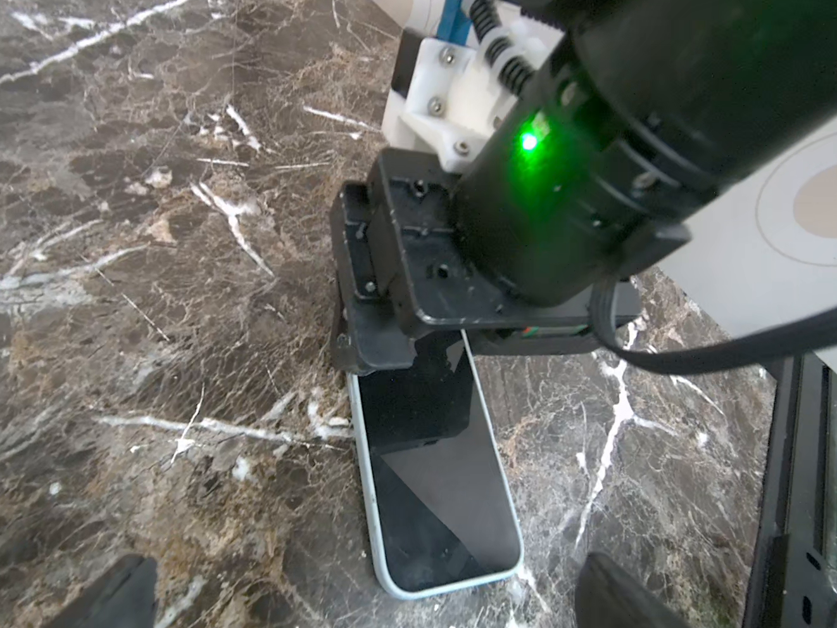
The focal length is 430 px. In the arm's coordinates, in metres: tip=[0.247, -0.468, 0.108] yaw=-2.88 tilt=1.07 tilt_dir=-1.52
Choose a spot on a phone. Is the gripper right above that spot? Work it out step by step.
Phone: pixel (437, 493)
Spot straight below the gripper: (276, 606)
Offset right in the picture ≈ 0.071 m
Offset up in the picture ≈ 0.043 m
Picture right, in the arm's axes = (cos(yaw), sin(yaw)) = (cos(-2.88), sin(-2.88)) = (-0.966, -0.259)
Picture up, in the arm's axes = (-sin(yaw), cos(yaw)) = (0.259, -0.966)
Move = offset right · picture right + offset up · picture up = 0.071 · (-0.966, -0.259) + 0.043 · (0.259, -0.966) = (-0.057, -0.060) m
Target = tip + move = (0.247, -0.468) + (-0.057, -0.060) = (0.190, -0.528) m
Distance to move = √((-0.057)² + (-0.060)²) = 0.083 m
Lined up (within 0.02 m)? 0.083 ≥ 0.02, so no
